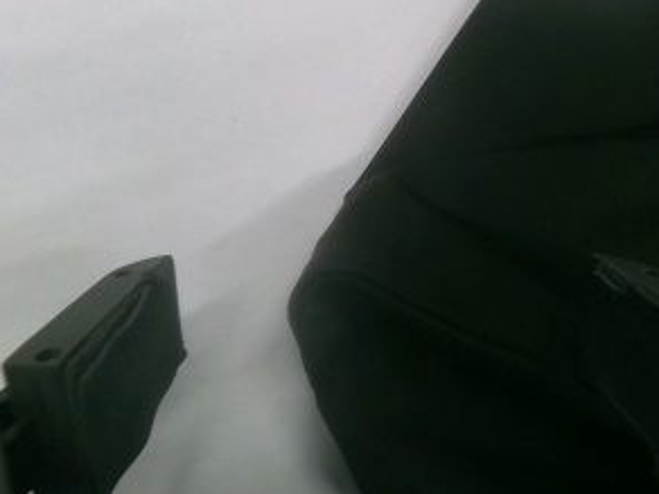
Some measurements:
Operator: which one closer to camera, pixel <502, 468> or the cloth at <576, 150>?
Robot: pixel <502, 468>
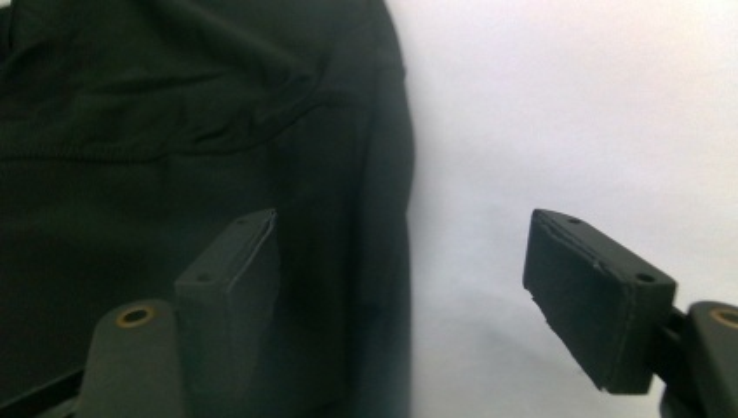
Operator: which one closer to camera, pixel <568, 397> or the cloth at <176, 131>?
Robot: pixel <568, 397>
